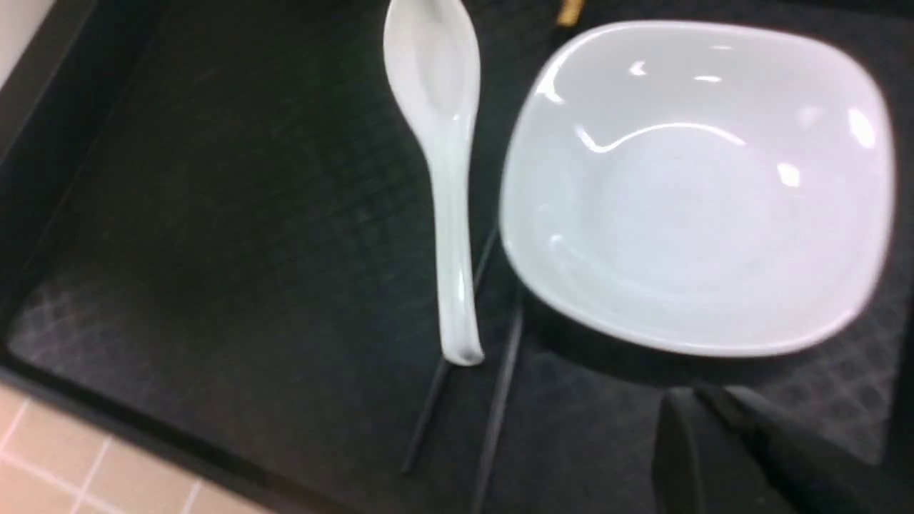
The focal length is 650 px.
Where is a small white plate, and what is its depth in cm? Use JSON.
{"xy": [700, 184], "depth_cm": 26.4}
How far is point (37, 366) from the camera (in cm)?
30.6
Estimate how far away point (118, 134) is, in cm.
34.4
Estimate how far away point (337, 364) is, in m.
0.276
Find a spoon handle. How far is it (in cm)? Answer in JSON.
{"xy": [461, 348], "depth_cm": 26.3}
